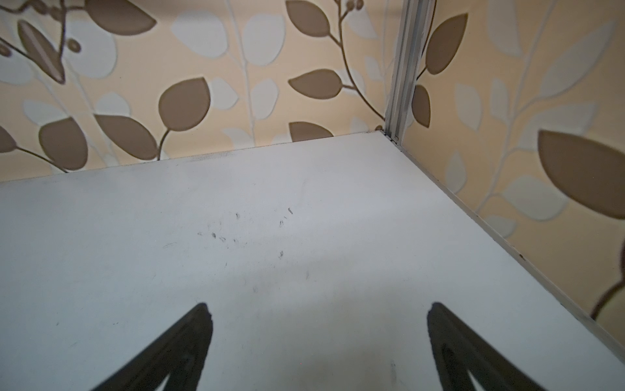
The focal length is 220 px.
Quick one: depth of the spot at (482, 75)? I need it in cm. Leave out the unit.
=> 32.0
What is the distance between the camera and the spot at (201, 267)? I need it in cm. Leave out the unit.
=> 23.8
Estimate the camera's range to the spot at (527, 16). I need it in cm. Leave out the unit.
=> 25.6
Is the separation between the spot at (335, 297) and the camera under 11 centimetres?
=> no
Please report the distance between the lens and the spot at (195, 338). I need it in cm. Leave out the unit.
=> 8.3
Is the spot at (480, 160) less than 23 centimetres away from where the picture was taken?
=> no
The spot at (214, 271) is how far from the camera? I need it in cm. Leave out the unit.
=> 23.4
What's the length of the vector from the spot at (482, 75) to the spot at (335, 297)? I need it in cm. Leave out the unit.
=> 35.4
